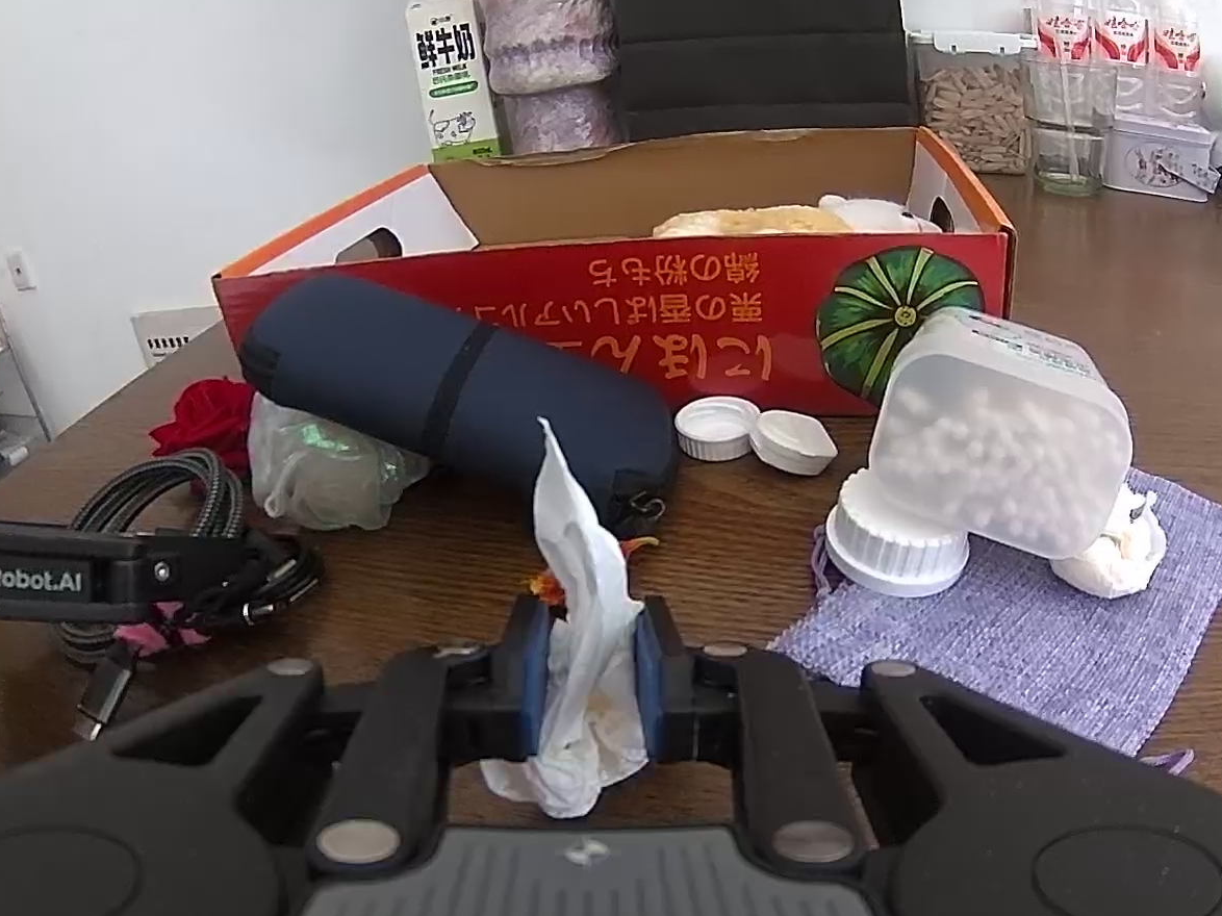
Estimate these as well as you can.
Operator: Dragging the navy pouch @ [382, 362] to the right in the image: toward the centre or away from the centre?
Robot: toward the centre
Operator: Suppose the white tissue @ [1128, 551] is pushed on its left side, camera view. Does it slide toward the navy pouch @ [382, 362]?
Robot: no
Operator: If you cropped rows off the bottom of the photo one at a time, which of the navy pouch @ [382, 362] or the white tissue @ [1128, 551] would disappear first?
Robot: the white tissue
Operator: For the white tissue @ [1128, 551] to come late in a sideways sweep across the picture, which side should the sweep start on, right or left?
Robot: left
